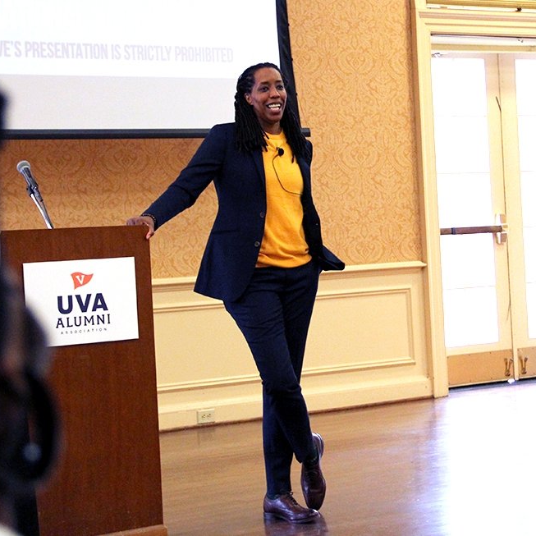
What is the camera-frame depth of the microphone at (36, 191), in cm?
285.5
